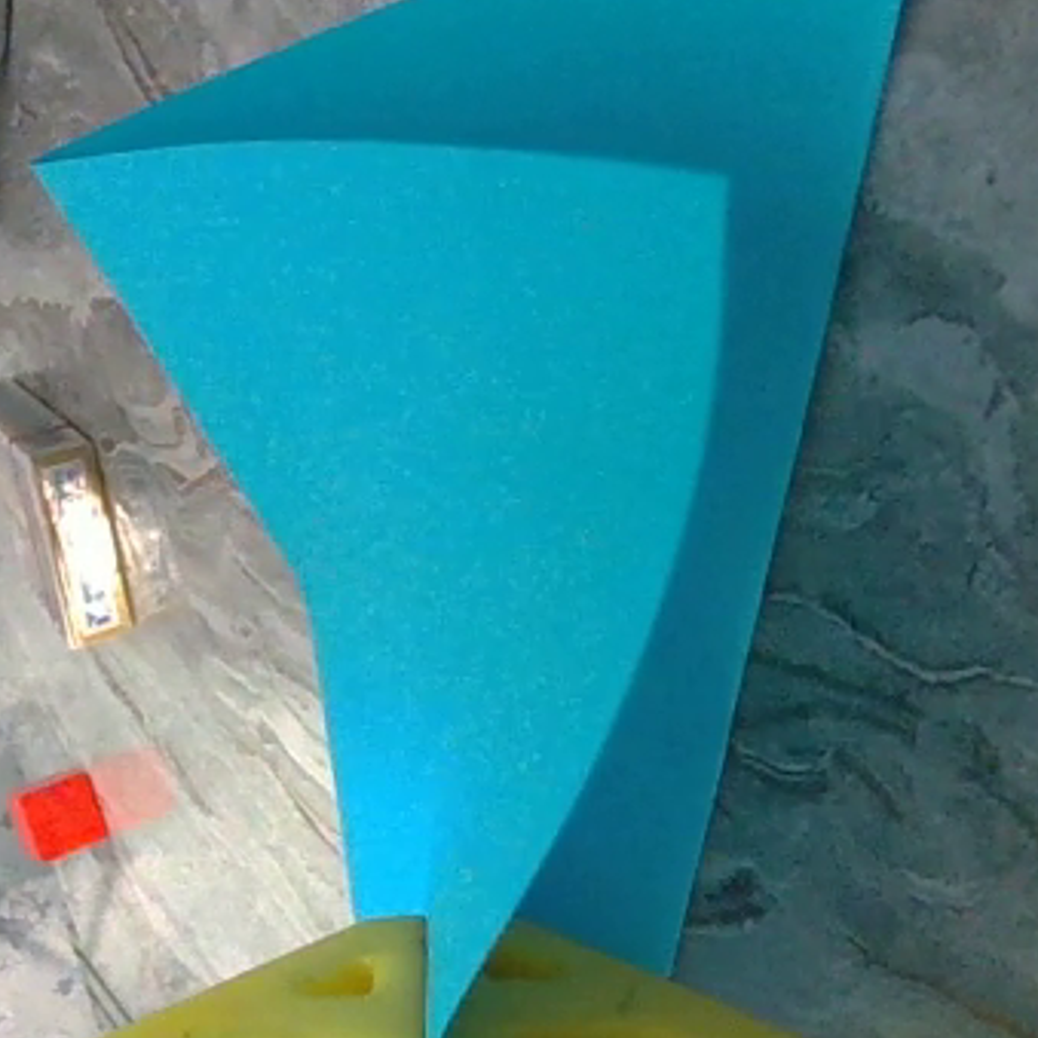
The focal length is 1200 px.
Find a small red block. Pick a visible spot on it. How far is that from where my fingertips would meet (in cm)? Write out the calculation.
Where the fingertips would meet: pixel (428, 971), depth: about 9.3 cm
Small red block: pixel (59, 816), depth: about 49.8 cm
Ahead = object depth - fingertip depth = 49.8 - 9.3 = 40.5 cm
Right of the fingertips: about -14.9 cm
Down from the fingertips: about 8.9 cm
Straight-line distance = sqrt(ahead^2 + right^2 + down^2) = sqrt(40.5^2 + (-14.9)^2 + 8.9^2) = 44.1 cm
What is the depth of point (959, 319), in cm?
8.9
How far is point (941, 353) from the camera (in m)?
0.091
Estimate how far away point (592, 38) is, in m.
0.094
